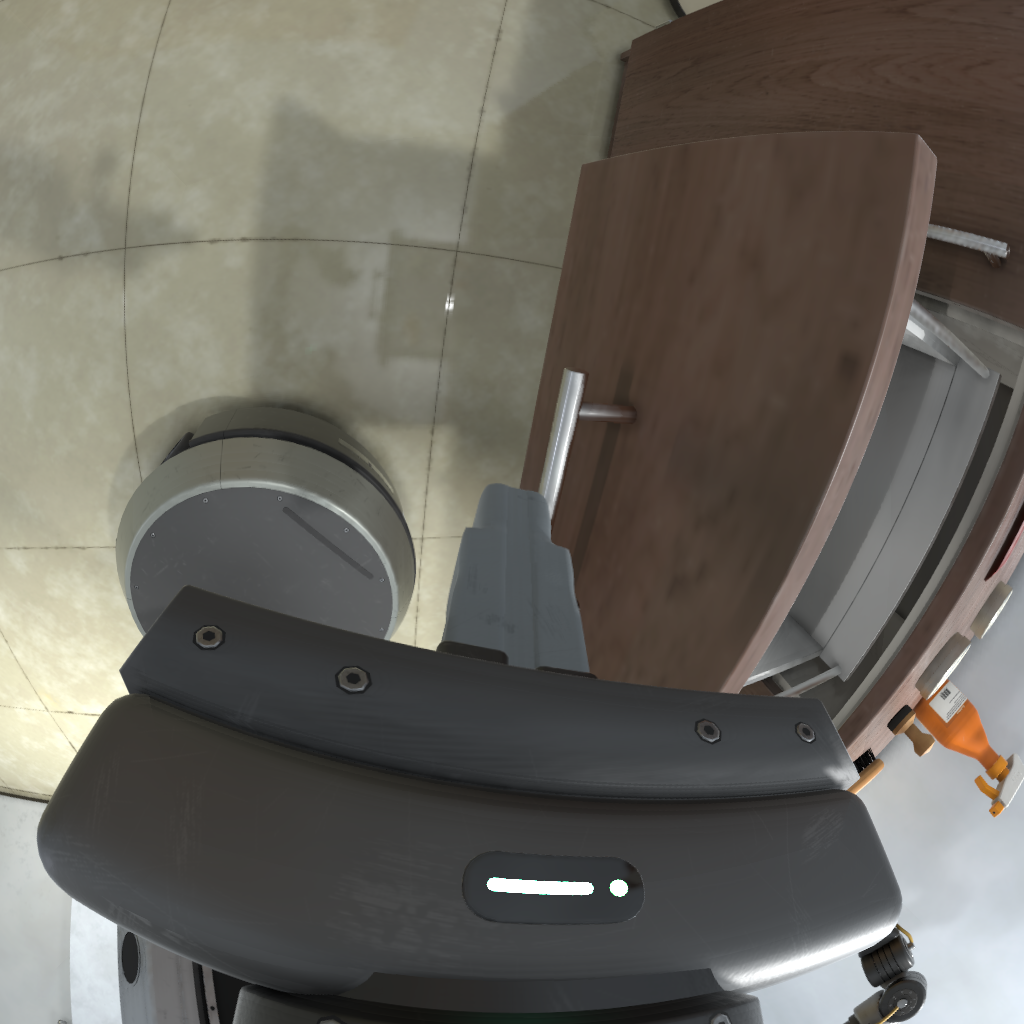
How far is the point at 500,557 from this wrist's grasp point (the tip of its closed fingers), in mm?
43

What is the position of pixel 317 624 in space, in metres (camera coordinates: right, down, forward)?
(-0.027, 0.016, 0.063)

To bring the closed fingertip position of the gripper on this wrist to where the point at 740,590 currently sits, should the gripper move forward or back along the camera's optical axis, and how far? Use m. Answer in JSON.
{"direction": "forward", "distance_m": 0.023}

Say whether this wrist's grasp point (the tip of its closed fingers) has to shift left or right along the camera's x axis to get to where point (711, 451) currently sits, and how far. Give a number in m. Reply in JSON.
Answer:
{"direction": "right", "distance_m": 0.085}

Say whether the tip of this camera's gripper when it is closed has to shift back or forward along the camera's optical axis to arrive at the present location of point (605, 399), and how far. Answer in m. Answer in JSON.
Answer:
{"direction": "forward", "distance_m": 0.113}

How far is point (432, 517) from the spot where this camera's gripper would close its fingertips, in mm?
894

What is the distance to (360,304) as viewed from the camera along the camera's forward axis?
29.87 inches

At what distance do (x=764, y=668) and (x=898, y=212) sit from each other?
0.433m

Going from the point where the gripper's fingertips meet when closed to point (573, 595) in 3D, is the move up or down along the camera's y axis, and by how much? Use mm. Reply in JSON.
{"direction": "down", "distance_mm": 18}

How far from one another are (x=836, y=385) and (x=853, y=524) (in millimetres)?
398

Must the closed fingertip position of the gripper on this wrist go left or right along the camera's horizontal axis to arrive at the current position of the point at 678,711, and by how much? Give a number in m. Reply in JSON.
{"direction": "right", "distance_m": 0.026}

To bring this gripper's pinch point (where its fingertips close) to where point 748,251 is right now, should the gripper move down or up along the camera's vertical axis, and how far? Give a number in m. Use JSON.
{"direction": "up", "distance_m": 0.105}

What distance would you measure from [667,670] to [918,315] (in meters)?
0.253

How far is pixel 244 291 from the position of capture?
67.2 centimetres

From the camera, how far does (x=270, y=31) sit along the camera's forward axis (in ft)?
1.426

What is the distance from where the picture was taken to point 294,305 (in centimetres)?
71.8

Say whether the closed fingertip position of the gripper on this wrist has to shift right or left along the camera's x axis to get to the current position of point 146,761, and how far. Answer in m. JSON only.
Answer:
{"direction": "left", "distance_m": 0.038}

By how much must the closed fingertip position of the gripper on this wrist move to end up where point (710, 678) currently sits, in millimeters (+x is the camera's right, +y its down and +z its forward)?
(87, 72, 37)

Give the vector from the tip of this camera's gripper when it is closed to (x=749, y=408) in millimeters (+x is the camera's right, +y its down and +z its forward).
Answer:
(93, -41, 16)

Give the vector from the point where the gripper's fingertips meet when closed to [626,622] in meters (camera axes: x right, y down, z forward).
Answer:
(0.063, 0.059, 0.099)
